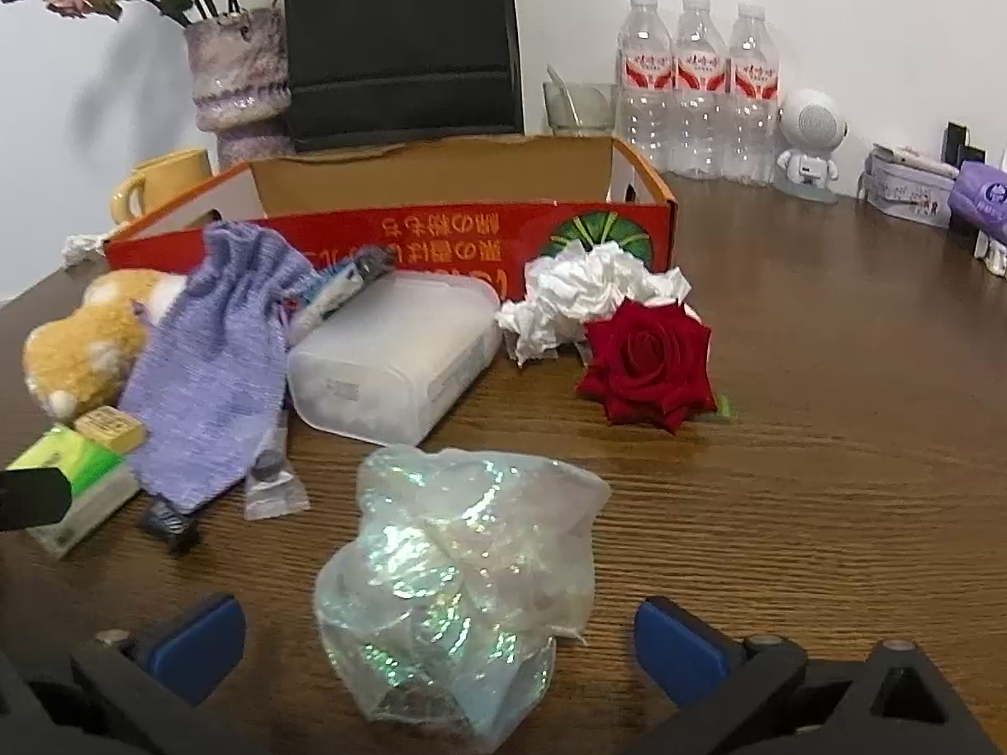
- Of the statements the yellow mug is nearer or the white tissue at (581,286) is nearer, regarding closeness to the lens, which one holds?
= the white tissue is nearer
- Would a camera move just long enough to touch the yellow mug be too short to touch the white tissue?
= no
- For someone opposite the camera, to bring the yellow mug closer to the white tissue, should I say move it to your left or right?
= left
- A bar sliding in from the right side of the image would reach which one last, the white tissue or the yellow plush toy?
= the yellow plush toy
